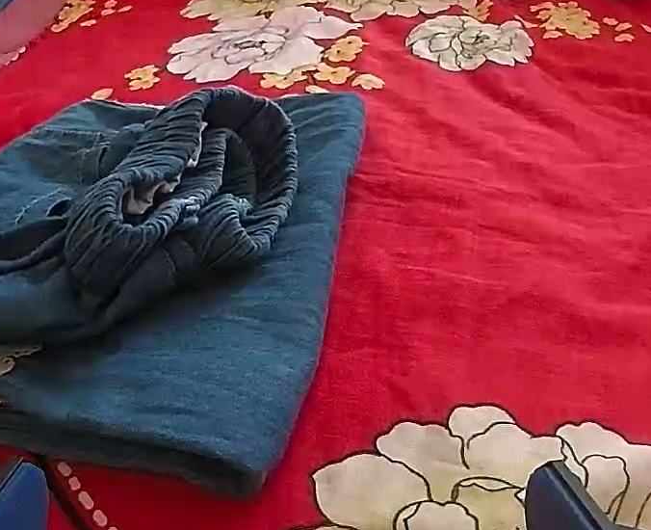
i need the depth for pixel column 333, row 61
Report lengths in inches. About 16.6 inches.
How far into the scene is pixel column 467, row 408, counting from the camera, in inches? Approximately 7.1 inches.
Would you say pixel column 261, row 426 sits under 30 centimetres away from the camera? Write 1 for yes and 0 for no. 1
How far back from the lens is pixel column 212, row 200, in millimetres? Approximately 221 millimetres.
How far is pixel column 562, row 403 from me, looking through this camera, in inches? 7.0 inches or so.
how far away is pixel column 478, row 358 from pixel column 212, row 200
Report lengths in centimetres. Close to 11.3 centimetres.
